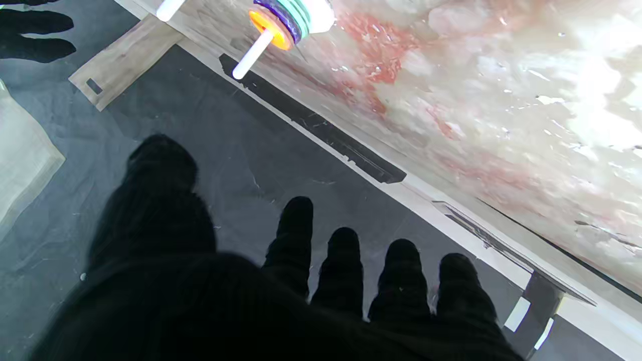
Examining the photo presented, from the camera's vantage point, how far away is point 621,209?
0.770 ft

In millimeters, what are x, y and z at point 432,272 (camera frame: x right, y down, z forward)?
(199, 174, 499)

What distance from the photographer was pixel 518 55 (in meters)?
0.163

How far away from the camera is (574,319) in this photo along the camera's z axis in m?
0.435

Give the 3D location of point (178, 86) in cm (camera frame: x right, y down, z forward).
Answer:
(-38.4, -23.7, 72.4)

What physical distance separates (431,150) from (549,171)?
160 millimetres

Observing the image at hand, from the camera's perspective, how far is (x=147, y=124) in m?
0.704

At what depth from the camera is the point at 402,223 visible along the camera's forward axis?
53.8cm

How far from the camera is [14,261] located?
0.645 metres

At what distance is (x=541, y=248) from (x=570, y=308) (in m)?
0.120

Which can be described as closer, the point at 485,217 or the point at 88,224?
the point at 485,217

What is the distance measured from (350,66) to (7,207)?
0.907 m

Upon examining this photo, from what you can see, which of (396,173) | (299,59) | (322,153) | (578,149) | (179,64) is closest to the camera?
(578,149)

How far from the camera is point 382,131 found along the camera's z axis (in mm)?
465

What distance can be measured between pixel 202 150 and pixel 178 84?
0.213 m

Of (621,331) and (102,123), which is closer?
(621,331)

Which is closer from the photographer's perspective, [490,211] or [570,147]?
[570,147]

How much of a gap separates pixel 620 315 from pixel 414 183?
0.357m

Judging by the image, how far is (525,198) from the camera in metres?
0.345

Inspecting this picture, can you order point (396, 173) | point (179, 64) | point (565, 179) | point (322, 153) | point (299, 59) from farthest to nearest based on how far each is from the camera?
point (179, 64) > point (322, 153) > point (396, 173) > point (299, 59) > point (565, 179)

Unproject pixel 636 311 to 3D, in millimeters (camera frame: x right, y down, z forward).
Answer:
(450, 195, 381)

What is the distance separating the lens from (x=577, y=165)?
22.2 cm

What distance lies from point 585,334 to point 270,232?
56.5cm
